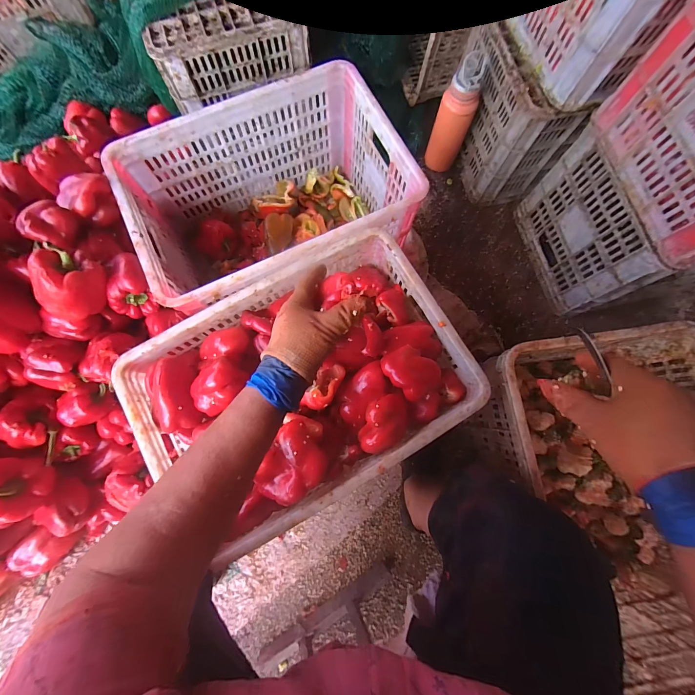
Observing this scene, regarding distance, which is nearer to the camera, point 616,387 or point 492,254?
point 616,387

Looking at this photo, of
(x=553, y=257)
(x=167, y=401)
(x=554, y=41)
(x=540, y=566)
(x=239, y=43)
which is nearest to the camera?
(x=540, y=566)

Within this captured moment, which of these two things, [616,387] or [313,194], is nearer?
[616,387]

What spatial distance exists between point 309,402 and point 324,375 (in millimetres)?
59

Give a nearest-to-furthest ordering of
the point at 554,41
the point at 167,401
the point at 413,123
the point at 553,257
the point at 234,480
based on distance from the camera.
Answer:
the point at 234,480, the point at 167,401, the point at 554,41, the point at 553,257, the point at 413,123

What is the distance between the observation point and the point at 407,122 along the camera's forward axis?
0.92m

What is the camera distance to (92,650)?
7.19 inches

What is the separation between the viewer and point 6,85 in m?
0.82

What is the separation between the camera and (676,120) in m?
0.48

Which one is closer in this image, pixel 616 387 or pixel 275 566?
pixel 616 387

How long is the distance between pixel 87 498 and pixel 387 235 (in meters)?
0.77

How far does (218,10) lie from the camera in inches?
26.12

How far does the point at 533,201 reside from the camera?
81.3 cm

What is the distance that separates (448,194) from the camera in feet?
2.94

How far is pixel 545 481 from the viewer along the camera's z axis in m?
0.67

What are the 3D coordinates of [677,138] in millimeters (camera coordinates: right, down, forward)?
(508, -322, 485)

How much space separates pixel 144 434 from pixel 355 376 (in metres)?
0.34

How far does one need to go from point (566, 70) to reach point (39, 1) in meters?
1.25

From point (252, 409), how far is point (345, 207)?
0.71m

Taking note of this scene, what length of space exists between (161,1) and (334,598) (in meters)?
1.30

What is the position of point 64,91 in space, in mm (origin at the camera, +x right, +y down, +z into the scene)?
(-735, -664, 820)

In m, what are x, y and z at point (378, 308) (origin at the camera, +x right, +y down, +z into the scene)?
(0.060, -0.075, 0.605)

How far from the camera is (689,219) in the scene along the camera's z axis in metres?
0.50
